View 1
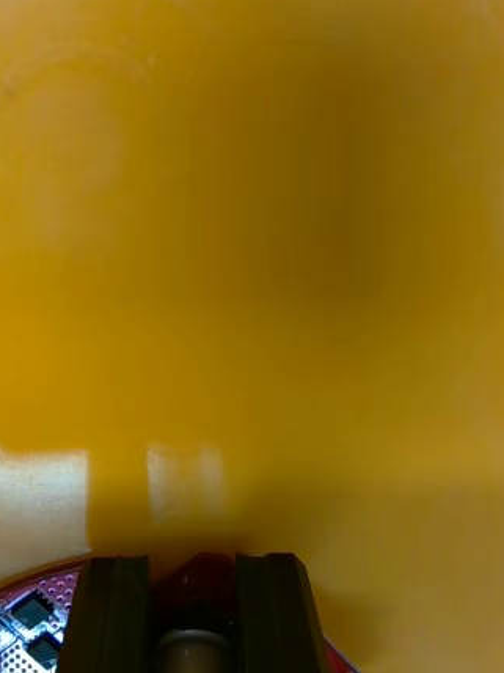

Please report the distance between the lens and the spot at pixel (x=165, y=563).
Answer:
104 mm
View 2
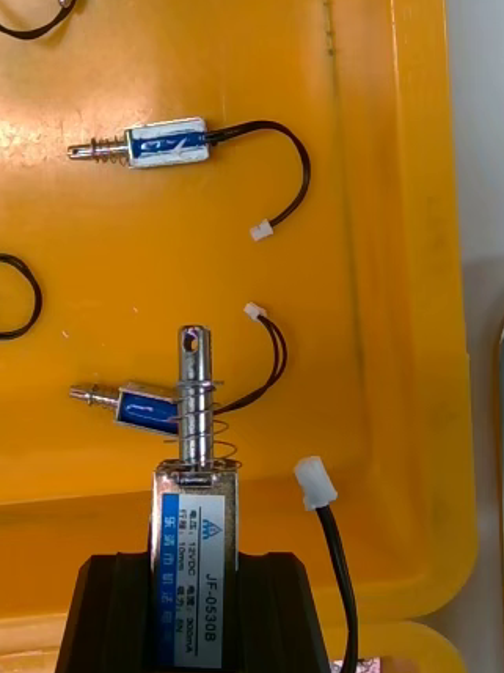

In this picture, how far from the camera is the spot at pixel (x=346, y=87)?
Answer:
228 mm
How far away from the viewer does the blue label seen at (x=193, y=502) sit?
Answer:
101 mm
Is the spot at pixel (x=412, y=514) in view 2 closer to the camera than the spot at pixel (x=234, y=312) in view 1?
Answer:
no
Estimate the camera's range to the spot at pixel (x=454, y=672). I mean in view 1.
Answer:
128 mm
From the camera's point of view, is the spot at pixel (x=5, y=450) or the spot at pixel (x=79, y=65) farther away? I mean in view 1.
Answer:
the spot at pixel (x=5, y=450)
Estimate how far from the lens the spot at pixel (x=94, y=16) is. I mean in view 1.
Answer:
62 mm
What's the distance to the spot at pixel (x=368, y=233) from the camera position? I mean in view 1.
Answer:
79 mm
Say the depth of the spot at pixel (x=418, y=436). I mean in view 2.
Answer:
204 mm
